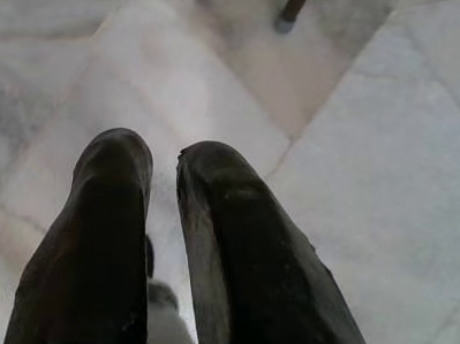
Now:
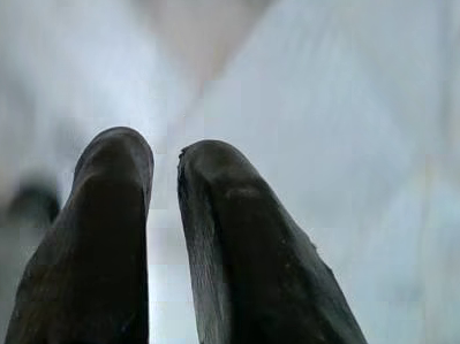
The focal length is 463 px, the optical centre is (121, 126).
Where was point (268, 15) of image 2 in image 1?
[358, 62]
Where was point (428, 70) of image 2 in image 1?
out of view
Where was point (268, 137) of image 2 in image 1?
[361, 186]
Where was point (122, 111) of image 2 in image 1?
hidden
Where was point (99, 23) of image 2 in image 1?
[188, 76]
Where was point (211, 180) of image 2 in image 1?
on the gripper
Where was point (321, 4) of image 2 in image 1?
[413, 48]
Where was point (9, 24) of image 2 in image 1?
[101, 80]
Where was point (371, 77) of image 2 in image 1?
out of view
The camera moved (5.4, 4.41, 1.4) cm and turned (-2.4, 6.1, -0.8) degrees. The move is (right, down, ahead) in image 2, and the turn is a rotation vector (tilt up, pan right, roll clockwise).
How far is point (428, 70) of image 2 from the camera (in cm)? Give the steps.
Match in image 1: out of view, so can't triangulate
Depth ≈ 67.3 cm
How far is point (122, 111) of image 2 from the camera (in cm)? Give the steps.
Match in image 1: hidden, so can't triangulate
Depth ≈ 63.0 cm
